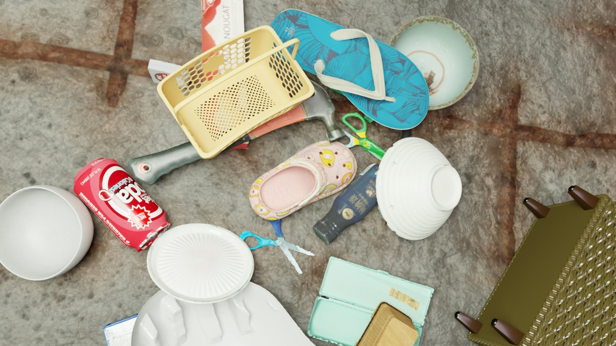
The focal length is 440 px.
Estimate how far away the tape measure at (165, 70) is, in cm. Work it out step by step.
Edges: (147, 66), (180, 66)
Actual size parallel to the image plane ≈ 5.4 cm
Apparent size = 180 - 147 = 33 px
Distance from the camera = focal length * actual size / apparent size = 440 * 5.4 / 33 = 72.0 cm
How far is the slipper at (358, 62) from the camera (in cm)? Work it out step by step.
Edges: (280, 12), (426, 115)
Actual size parallel to the image plane ≈ 28.5 cm
Apparent size = sqrt((426 - 280)^2 + (115 - 12)^2) = 179 px
Distance from the camera = focal length * actual size / apparent size = 440 * 28.5 / 179 = 70.1 cm
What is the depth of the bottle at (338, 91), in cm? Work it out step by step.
Edges: (324, 19), (364, 119)
Actual size parallel to the image plane ≈ 18.9 cm
Apparent size = sqrt((364 - 324)^2 + (119 - 19)^2) = 108 px
Distance from the camera = focal length * actual size / apparent size = 440 * 18.9 / 108 = 77.0 cm
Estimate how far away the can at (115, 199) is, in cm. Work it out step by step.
Edges: (84, 166), (154, 238)
Actual size parallel to the image plane ≈ 15.3 cm
Apparent size = sqrt((154 - 84)^2 + (238 - 166)^2) = 100 px
Distance from the camera = focal length * actual size / apparent size = 440 * 15.3 / 100 = 67.3 cm
